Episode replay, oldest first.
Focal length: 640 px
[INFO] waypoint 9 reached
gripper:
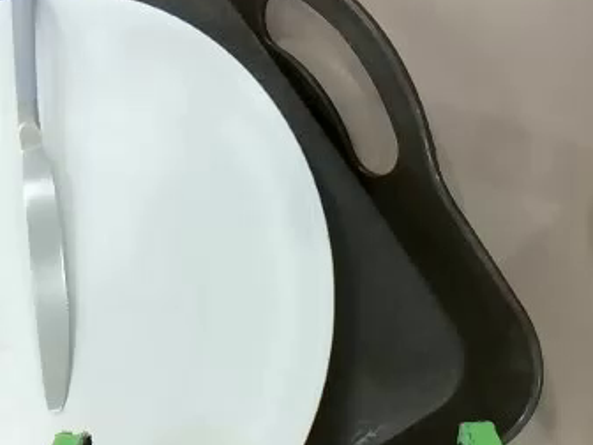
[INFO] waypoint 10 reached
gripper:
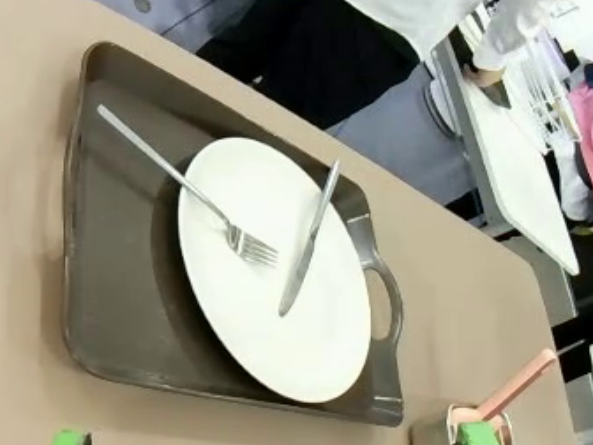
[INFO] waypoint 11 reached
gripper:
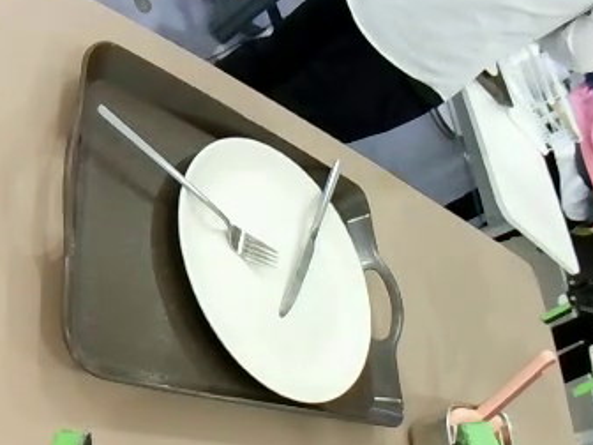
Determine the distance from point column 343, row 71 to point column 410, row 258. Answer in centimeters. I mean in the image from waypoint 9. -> 8.0cm.
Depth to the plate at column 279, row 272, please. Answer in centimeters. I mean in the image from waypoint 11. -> 58.9cm.
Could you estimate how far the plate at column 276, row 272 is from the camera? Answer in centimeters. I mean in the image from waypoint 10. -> 58.3cm.
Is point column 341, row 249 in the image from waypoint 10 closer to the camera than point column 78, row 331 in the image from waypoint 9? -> No.
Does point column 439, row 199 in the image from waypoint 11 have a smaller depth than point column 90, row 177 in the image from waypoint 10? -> No.
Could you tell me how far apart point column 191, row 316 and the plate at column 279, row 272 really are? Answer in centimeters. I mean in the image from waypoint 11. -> 11.8cm.
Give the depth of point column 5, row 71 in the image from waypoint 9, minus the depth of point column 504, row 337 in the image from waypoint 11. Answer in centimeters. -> -75.7cm.
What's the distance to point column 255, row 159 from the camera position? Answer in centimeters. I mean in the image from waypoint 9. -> 22.8cm.
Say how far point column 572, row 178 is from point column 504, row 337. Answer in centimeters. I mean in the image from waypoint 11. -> 140.5cm.
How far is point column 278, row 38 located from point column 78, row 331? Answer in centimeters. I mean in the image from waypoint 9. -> 14.3cm.
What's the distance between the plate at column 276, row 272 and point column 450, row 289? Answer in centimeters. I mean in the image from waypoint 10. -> 40.5cm.
